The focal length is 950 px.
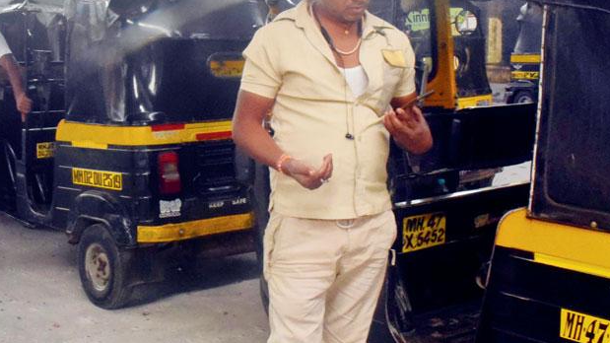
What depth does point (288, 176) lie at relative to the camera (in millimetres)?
3152

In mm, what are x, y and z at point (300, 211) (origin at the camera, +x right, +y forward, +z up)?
(-18, 3177, -134)

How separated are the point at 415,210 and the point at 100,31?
2533 mm

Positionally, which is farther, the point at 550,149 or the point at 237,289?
the point at 237,289

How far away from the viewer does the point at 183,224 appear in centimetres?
586

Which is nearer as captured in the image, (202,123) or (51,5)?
(202,123)

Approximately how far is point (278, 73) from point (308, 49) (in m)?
0.13

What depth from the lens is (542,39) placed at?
11.0 ft

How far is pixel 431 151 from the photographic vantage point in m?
4.61

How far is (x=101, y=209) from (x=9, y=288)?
3.58ft

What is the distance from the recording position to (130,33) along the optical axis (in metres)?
5.78

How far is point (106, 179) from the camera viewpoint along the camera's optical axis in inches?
229

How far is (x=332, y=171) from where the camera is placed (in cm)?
317

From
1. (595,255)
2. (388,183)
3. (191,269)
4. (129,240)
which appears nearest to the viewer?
(595,255)

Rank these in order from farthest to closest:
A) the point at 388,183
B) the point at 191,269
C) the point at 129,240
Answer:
1. the point at 191,269
2. the point at 129,240
3. the point at 388,183

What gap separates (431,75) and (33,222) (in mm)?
3480

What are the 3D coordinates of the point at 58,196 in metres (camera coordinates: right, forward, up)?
(-1.64, 6.23, -0.17)

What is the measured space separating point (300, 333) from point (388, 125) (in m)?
0.76

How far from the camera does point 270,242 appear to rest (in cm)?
333

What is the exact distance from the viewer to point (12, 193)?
759 centimetres

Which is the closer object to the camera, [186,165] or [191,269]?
[186,165]

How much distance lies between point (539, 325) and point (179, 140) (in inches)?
120

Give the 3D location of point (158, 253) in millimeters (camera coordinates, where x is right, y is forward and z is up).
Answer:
(-932, 5968, -522)
